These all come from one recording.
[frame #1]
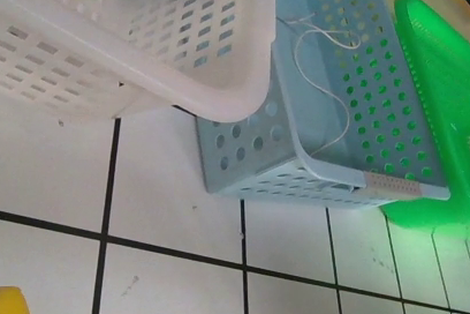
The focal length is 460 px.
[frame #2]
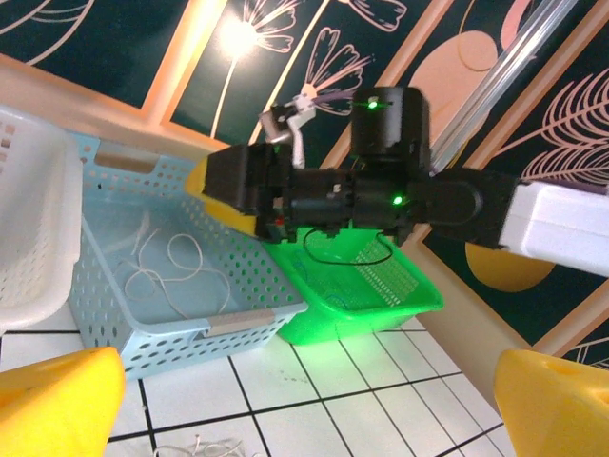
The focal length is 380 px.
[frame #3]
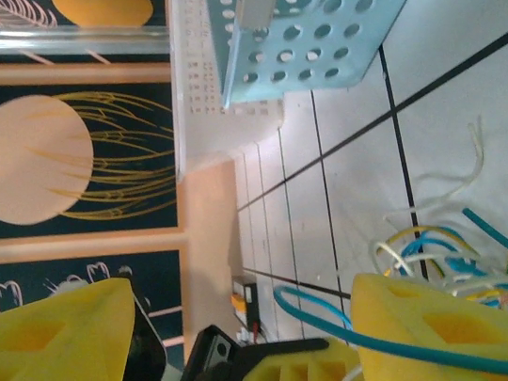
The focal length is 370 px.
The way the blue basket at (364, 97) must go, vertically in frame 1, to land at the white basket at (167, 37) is up.
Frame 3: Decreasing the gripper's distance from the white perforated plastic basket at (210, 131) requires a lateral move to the left.
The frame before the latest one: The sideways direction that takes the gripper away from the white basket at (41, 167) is right.
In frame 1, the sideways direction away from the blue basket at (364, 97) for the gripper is left.
